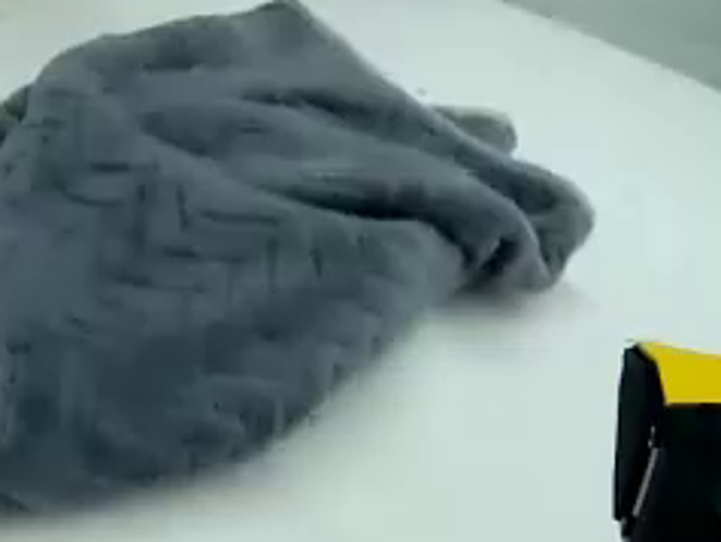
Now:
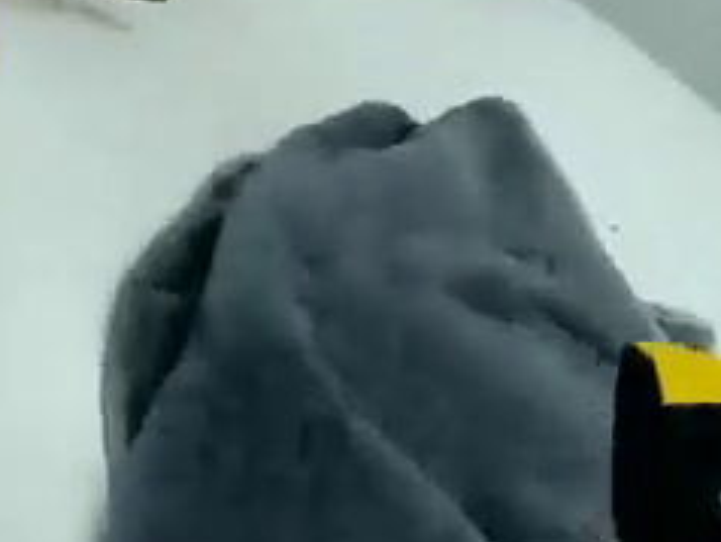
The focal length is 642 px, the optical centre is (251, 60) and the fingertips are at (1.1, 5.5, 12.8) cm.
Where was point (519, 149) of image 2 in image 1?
[299, 22]
